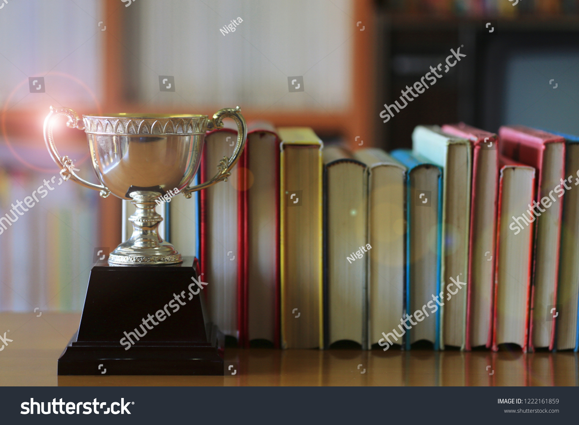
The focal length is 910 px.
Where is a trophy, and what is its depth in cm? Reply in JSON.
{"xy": [146, 254], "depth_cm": 85.1}
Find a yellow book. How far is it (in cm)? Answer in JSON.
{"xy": [301, 238], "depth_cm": 90.0}
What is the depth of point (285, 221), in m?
0.897
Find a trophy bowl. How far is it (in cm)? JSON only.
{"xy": [144, 167], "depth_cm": 82.8}
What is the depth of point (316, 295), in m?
0.904
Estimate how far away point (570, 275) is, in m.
0.896
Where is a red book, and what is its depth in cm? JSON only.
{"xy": [480, 232], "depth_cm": 89.3}
